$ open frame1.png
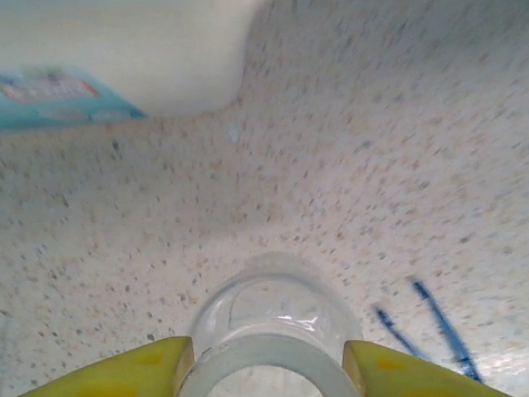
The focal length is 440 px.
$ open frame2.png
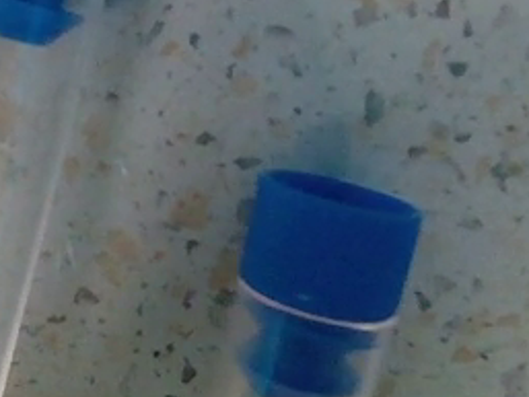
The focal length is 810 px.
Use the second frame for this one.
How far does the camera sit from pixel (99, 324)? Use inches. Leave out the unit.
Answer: 3.3
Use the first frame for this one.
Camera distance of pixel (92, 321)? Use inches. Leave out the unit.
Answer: 9.1
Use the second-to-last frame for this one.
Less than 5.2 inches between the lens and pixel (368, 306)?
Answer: No
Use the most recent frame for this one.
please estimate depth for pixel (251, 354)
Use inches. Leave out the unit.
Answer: 3.0
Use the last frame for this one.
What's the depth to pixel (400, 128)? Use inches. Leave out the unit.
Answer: 3.2
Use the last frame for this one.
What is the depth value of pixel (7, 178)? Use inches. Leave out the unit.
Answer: 3.1
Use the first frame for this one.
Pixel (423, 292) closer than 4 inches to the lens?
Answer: No
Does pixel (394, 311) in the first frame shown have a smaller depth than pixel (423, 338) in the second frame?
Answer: No
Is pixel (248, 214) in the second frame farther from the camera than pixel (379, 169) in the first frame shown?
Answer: No
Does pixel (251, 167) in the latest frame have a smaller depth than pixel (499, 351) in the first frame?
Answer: Yes
